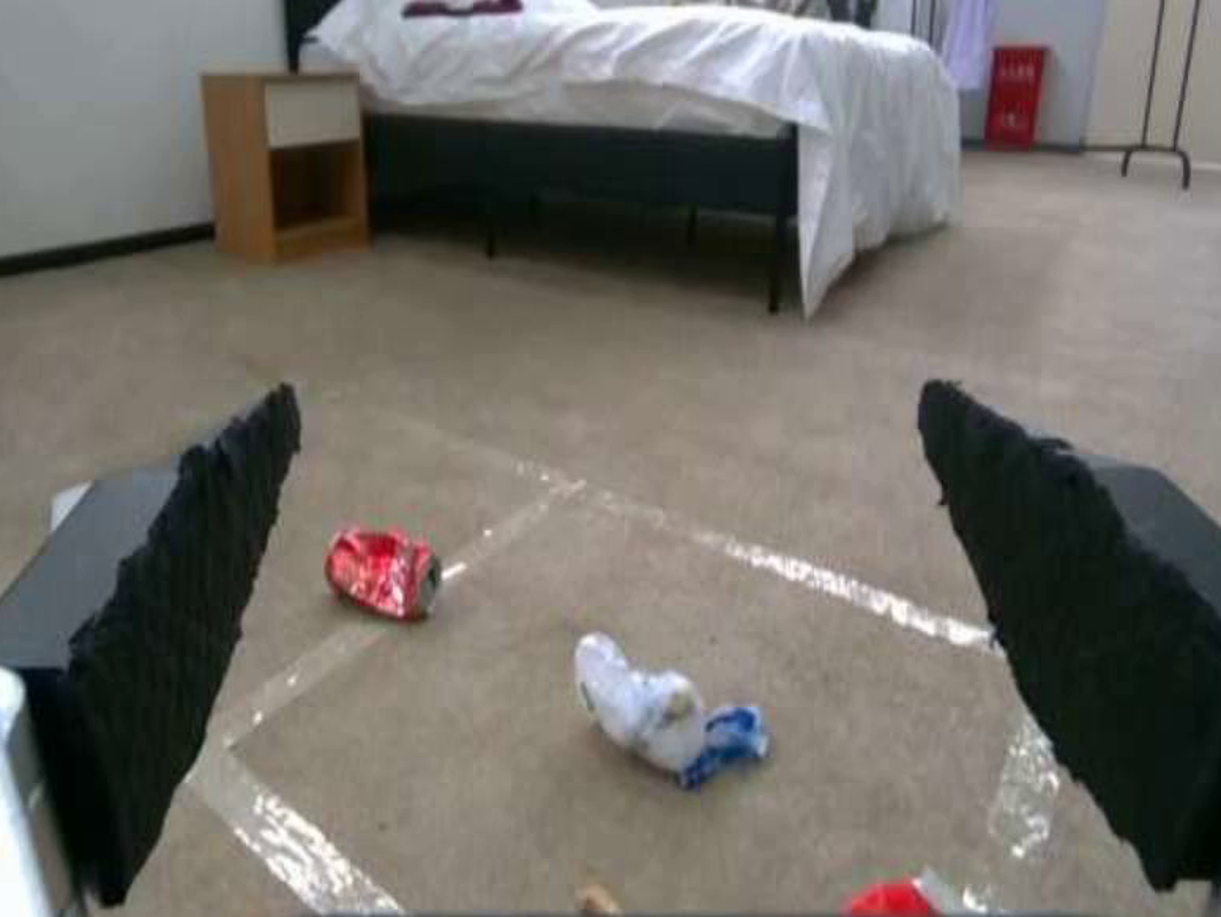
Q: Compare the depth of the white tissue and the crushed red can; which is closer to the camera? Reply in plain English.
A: The white tissue, I think.
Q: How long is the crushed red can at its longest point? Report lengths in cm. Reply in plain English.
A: close to 13.9 centimeters
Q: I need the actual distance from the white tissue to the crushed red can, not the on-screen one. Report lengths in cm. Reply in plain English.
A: Just about 37.4 centimeters.
